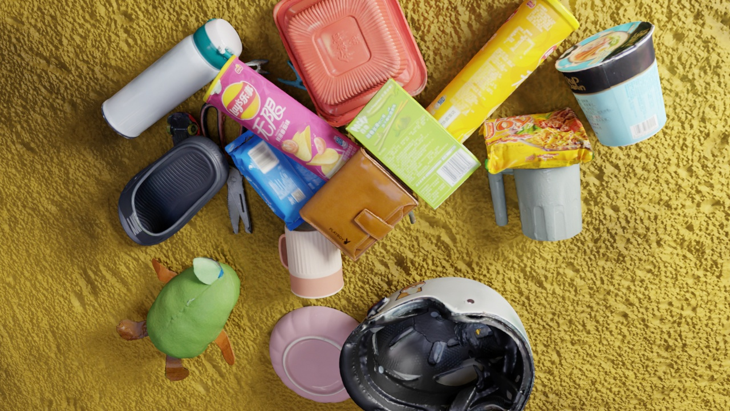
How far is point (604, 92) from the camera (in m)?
0.58
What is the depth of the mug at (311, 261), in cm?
80.6
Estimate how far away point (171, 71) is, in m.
0.71
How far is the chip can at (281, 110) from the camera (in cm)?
69.8
